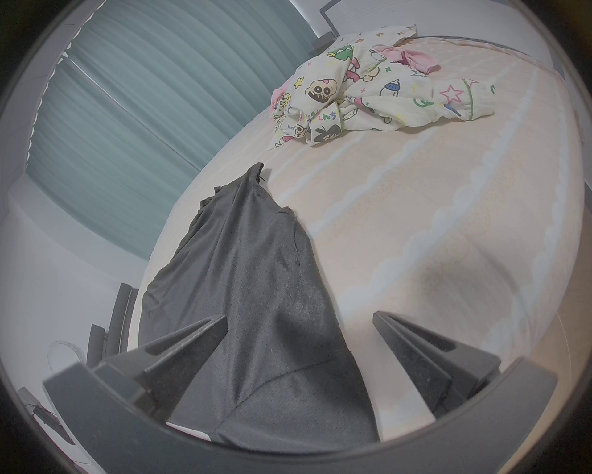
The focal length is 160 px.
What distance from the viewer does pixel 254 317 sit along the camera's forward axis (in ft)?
0.40

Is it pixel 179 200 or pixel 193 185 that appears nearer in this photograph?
pixel 193 185

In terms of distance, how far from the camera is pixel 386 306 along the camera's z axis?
87 millimetres

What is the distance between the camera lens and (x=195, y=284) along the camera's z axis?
0.734 feet

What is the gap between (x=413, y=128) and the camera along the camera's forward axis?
0.462 ft

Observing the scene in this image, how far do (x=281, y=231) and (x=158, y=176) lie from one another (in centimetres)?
189.1

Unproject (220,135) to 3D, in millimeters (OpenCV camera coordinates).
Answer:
(-692, -941, 1240)

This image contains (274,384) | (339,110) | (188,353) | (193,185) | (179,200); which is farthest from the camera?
(179,200)

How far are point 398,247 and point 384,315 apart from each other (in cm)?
4.8

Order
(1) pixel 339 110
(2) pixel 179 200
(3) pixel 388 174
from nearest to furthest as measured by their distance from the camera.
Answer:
1. (3) pixel 388 174
2. (1) pixel 339 110
3. (2) pixel 179 200

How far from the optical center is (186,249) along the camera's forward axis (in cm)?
31.5

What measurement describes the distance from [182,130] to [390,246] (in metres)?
1.76

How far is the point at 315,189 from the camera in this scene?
0.18 m

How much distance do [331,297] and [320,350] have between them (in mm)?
38

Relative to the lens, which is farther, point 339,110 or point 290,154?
point 290,154

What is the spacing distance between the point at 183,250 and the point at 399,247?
1.309 feet

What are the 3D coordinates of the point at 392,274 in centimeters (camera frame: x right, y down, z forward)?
(6.4, 2.4, 9.4)

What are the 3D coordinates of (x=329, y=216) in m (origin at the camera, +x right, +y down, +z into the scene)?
(0.032, -0.020, 0.152)

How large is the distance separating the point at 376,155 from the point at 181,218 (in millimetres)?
718

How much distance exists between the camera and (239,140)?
70.5 centimetres

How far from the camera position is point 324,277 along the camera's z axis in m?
0.12

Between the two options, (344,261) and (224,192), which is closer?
(344,261)

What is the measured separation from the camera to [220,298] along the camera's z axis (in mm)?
162
